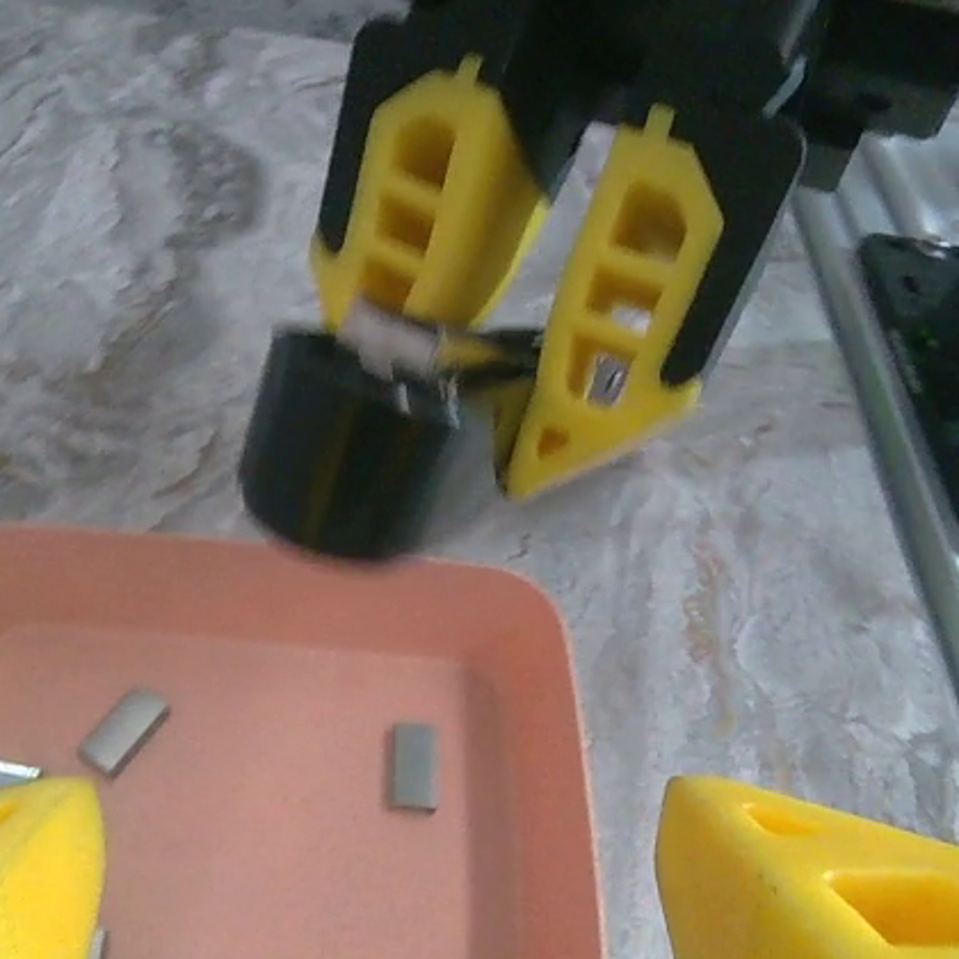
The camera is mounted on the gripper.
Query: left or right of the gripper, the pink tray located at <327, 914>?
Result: left
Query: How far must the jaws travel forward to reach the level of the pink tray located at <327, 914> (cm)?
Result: 9.7 centimeters
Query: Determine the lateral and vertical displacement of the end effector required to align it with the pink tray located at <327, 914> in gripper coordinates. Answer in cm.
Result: 1.3 centimeters left and 13.2 centimeters down
